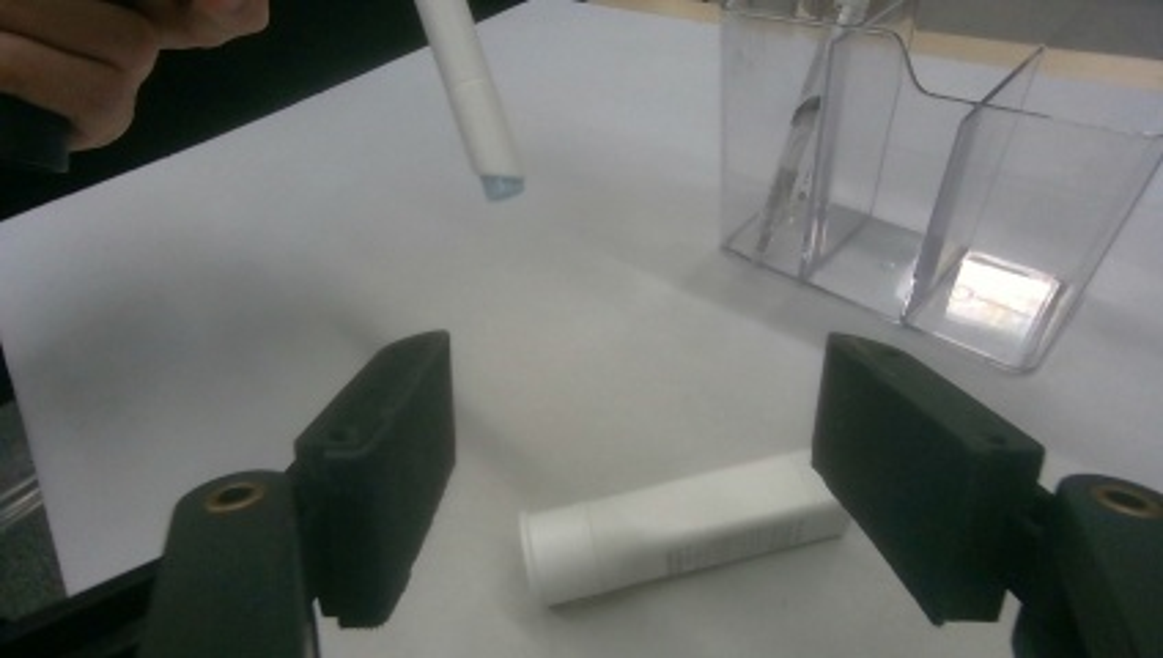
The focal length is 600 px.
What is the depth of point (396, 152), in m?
0.384
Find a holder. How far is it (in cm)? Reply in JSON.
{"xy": [939, 204], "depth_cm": 18.4}
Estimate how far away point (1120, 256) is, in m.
0.231
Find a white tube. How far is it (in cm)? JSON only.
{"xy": [728, 514], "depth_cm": 15.5}
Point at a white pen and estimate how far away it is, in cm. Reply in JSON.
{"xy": [451, 28], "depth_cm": 14.6}
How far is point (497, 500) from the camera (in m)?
0.192
